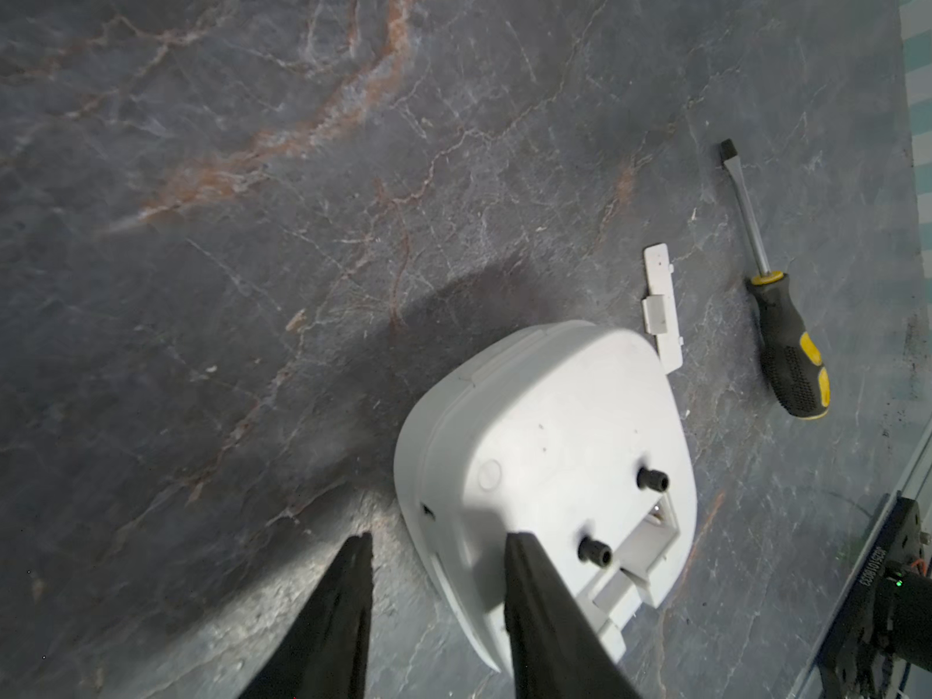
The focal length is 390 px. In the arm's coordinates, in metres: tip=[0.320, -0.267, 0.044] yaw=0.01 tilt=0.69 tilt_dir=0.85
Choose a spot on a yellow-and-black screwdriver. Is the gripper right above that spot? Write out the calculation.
Yellow-and-black screwdriver: pixel (787, 357)
Where the gripper would land: (382, 513)
Offset right in the picture: about 0.236 m
Offset up in the picture: about 0.042 m
Picture right, in the arm's axes = (cos(yaw), sin(yaw)) = (cos(0.01), sin(0.01)) = (1.000, 0.010)
Picture up, in the arm's axes = (-sin(yaw), cos(yaw)) = (-0.010, 1.000)
Move = offset right * picture right + offset up * picture up = 0.236 * (1.000, 0.010) + 0.042 * (-0.010, 1.000) = (0.236, 0.044) m
Goal = tip + move = (0.320, -0.267) + (0.236, 0.044) = (0.556, -0.223) m
Distance to move = sqrt(0.236^2 + 0.044^2) = 0.240 m
Lined up (within 0.02 m)? 0.240 >= 0.02, so no
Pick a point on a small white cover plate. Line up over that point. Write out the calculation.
Small white cover plate: pixel (660, 302)
Where the gripper would land: (382, 513)
Offset right in the picture: about 0.131 m
Offset up in the picture: about 0.067 m
Picture right, in the arm's axes = (cos(yaw), sin(yaw)) = (cos(0.01), sin(0.01)) = (1.000, 0.010)
Picture up, in the arm's axes = (-sin(yaw), cos(yaw)) = (-0.010, 1.000)
Move = offset right * picture right + offset up * picture up = 0.131 * (1.000, 0.010) + 0.067 * (-0.010, 1.000) = (0.130, 0.068) m
Goal = tip + move = (0.320, -0.267) + (0.130, 0.068) = (0.450, -0.199) m
Distance to move = sqrt(0.130^2 + 0.068^2) = 0.147 m
Lined up to begin with (within 0.02 m)? 0.147 >= 0.02, so no
